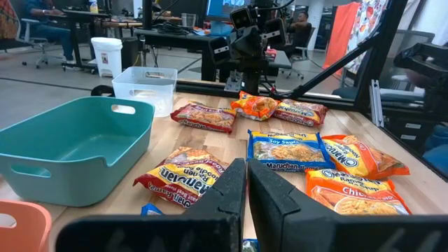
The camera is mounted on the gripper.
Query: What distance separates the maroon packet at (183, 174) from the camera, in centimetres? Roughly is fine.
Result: 31
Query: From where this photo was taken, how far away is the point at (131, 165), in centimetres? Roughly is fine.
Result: 35
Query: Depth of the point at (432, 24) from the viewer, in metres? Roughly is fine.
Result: 2.18
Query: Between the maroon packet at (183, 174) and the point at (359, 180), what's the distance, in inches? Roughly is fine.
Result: 10
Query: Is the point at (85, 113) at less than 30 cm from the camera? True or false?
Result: False
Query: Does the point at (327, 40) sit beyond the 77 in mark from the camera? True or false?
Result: True
